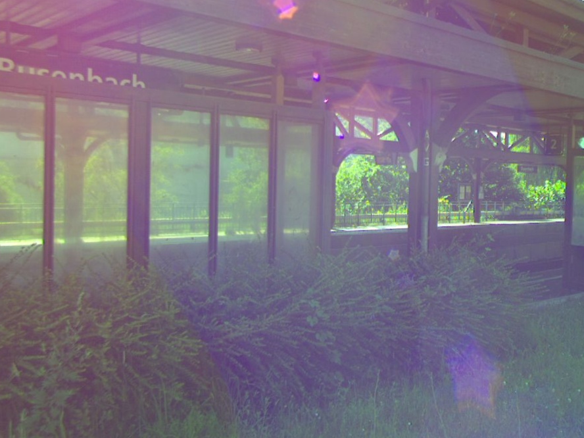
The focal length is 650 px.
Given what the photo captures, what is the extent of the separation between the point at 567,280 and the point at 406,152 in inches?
158

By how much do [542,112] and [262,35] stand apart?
7.60 meters

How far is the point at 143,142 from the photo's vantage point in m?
5.05

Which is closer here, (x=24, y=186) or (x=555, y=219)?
(x=24, y=186)

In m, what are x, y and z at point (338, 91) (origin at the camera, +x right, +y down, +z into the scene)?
(0.69, -1.79, 9.50)

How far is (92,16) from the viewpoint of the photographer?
537 centimetres

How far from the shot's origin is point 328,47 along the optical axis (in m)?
6.06

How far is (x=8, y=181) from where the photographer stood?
14.9 feet

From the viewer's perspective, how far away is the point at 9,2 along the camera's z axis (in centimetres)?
506

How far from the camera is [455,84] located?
8.38 metres

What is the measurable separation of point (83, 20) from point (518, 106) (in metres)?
7.35

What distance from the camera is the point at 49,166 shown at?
15.3ft

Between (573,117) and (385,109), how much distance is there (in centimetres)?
554

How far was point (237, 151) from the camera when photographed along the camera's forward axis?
5518mm

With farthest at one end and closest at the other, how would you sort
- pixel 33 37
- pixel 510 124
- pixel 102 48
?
pixel 510 124, pixel 102 48, pixel 33 37

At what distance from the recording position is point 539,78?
7.39 m

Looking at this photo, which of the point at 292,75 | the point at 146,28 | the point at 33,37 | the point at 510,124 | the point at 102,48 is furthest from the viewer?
the point at 510,124

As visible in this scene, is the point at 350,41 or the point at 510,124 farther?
the point at 510,124

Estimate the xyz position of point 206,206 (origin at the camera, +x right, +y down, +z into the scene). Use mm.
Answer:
(-681, -106, 5416)

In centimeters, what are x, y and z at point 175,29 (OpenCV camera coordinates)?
(-98, -157, 568)

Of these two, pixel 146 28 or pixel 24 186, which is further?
pixel 146 28

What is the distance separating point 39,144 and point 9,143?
183mm

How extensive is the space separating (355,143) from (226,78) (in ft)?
55.2
